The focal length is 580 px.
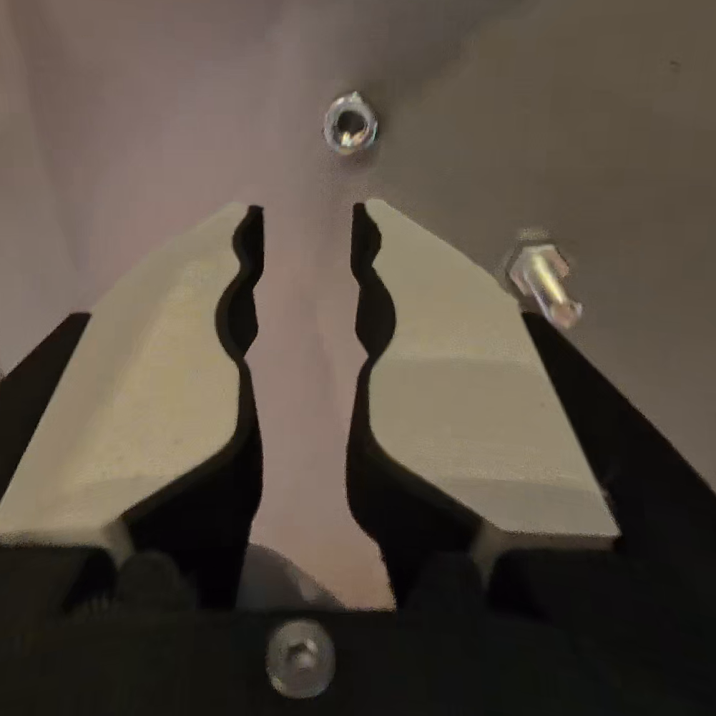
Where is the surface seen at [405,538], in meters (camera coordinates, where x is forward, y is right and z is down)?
(0.076, 0.006, 0.021)

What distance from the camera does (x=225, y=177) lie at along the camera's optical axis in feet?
0.62

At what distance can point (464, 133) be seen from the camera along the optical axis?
17.8cm

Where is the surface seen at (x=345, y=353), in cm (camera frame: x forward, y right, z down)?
(22.4, -0.5, -0.3)

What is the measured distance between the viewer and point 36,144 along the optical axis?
0.616ft

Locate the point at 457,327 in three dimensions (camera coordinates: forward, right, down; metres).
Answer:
(0.092, 0.015, -0.006)

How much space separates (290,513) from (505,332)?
0.644 ft

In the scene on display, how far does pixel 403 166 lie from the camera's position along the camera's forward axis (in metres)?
0.18

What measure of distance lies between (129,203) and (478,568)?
0.18 meters

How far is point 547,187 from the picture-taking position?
0.19 metres

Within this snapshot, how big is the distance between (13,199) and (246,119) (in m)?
0.10

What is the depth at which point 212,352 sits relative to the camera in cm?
8.5

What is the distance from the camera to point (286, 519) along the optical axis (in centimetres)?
26.9

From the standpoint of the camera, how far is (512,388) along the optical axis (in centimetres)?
8.4

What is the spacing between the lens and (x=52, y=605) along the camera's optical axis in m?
0.06
